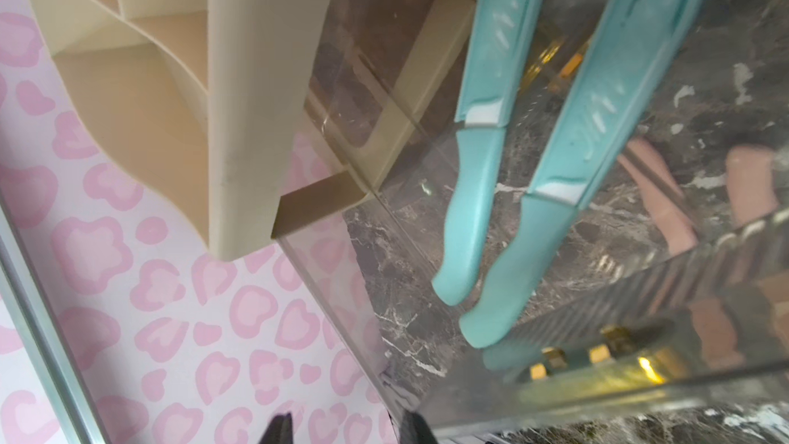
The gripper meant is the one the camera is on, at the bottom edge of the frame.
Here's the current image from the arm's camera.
Question: For a straight-on approach to the pink knives at (746, 185), what lateral and vertical repositioning does the gripper need first? Answer in meters. Round it. Format: JSON Positive means right and down.
Answer: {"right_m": 0.22, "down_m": -0.01}

Question: The pink knives at (746, 185): still ahead of the fingertips after they advance 0.05 metres in the direction they face? Format: JSON
Answer: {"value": true}

